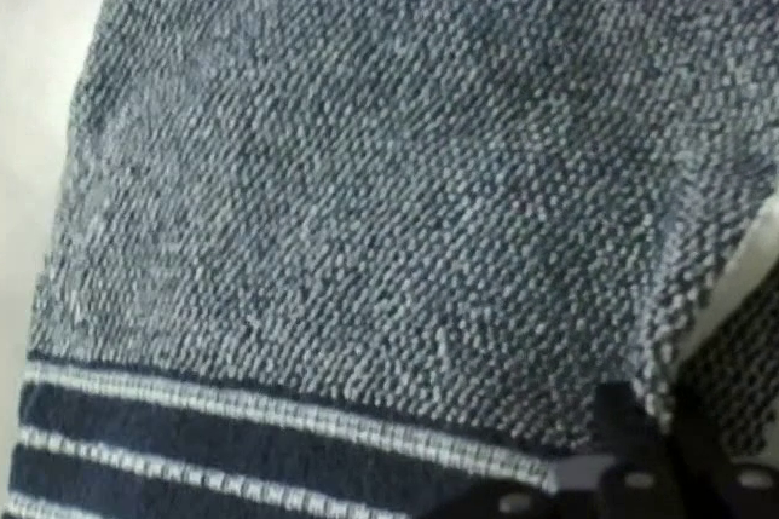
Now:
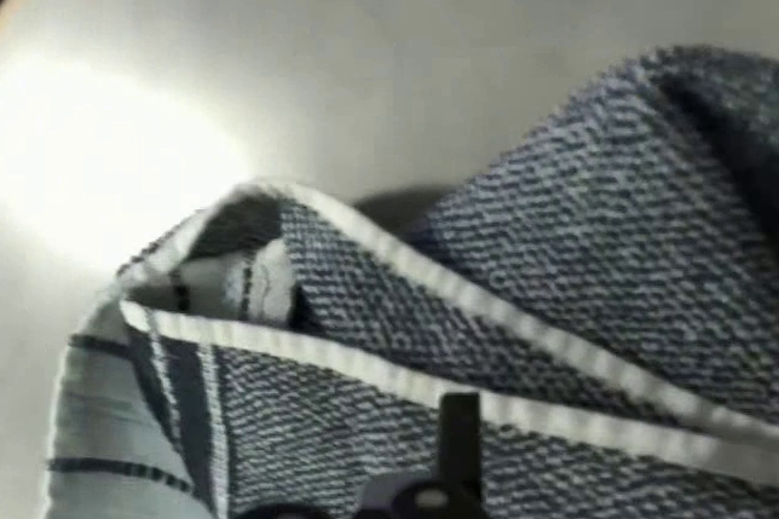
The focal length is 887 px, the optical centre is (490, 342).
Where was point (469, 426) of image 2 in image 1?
on the gripper
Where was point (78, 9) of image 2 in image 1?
out of view
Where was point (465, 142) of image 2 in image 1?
out of view
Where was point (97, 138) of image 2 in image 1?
out of view
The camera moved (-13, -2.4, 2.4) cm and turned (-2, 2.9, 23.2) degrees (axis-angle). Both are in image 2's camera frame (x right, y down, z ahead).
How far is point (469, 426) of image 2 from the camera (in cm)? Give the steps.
Match in image 1: it moves with the camera, so can't triangulate
Estimated depth ≈ 14.7 cm
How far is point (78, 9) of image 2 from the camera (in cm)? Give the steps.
Match in image 1: out of view, so can't triangulate
Estimated depth ≈ 32.5 cm
